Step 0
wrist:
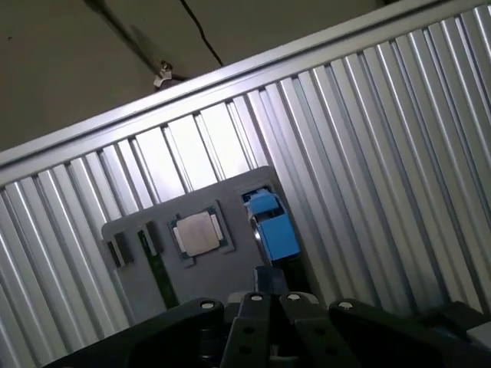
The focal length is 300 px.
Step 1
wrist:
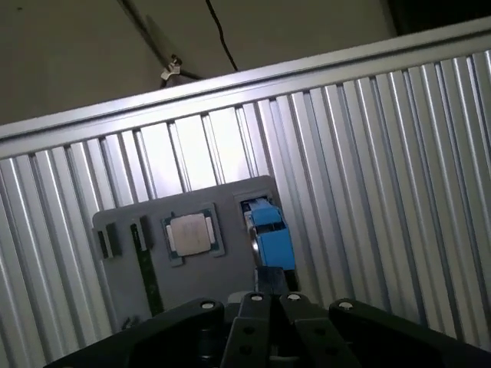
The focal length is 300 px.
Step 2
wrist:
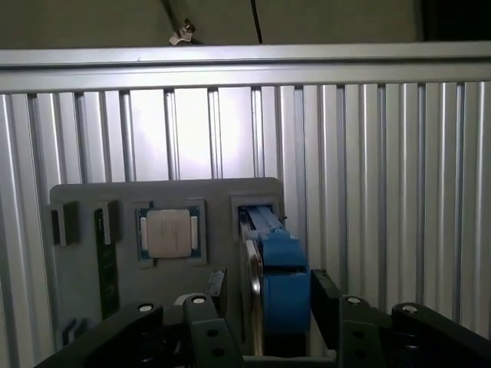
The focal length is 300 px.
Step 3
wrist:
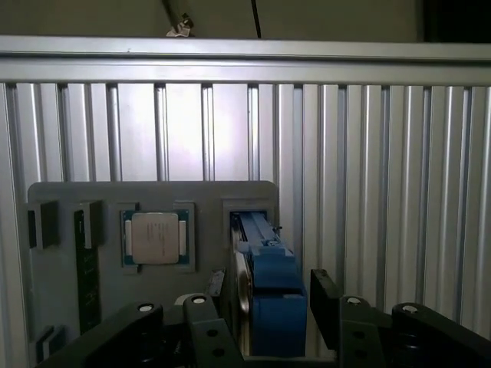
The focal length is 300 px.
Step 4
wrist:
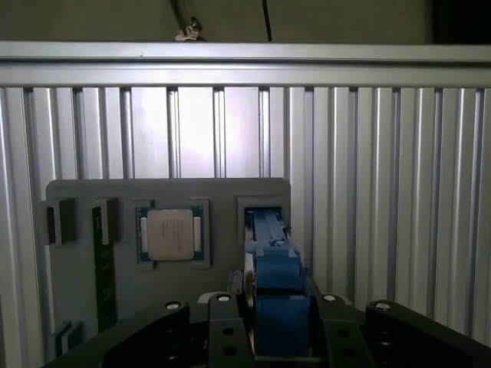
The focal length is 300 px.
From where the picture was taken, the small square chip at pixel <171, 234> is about 0.245m away.
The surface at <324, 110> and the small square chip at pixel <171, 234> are 0.168m apart.
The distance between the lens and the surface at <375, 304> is 0.114m.
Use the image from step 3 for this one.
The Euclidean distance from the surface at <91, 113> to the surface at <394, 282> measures 0.309m.
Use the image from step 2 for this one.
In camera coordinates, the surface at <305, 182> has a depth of 0.285m.
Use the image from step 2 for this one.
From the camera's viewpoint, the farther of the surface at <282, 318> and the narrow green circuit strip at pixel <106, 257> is the narrow green circuit strip at pixel <106, 257>.
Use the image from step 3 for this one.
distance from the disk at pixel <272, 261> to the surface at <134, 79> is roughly 0.197m
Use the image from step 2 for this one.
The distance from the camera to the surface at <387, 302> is 0.300m.
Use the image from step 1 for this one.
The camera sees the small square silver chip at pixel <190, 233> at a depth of 0.322m.
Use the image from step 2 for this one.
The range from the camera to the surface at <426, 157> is 0.292m.
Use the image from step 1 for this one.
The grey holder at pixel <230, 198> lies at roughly 0.334m from the camera.
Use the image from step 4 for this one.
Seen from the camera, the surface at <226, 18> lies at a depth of 0.808m.
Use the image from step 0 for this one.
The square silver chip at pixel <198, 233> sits 0.324m from the camera.
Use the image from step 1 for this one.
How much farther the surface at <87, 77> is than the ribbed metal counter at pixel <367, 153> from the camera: 0.742m.
